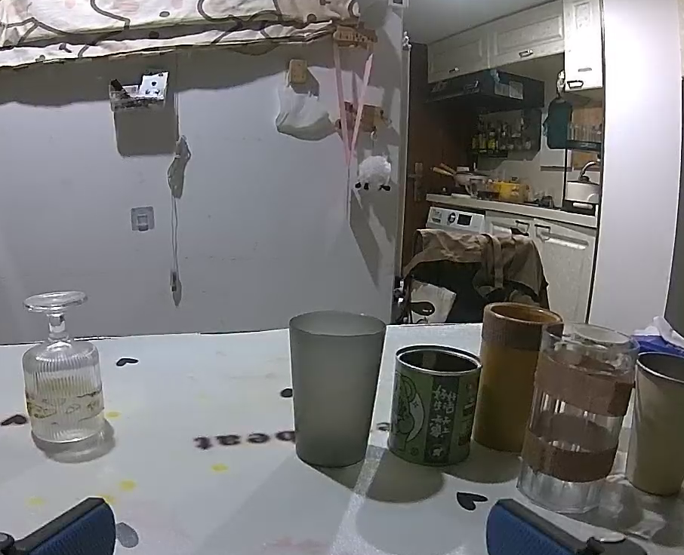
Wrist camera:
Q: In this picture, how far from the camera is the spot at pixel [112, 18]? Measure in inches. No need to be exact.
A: I'd estimate 45 in.
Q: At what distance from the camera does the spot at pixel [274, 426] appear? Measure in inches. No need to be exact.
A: I'd say 20 in.
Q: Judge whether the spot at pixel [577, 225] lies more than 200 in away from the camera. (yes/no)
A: no
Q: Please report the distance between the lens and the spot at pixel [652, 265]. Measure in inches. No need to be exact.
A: Estimated at 73 in.
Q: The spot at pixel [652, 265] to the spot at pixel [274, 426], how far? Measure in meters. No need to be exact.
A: They're about 1.83 m apart.
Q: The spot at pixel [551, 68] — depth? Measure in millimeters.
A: Roughly 2705 mm from the viewpoint.
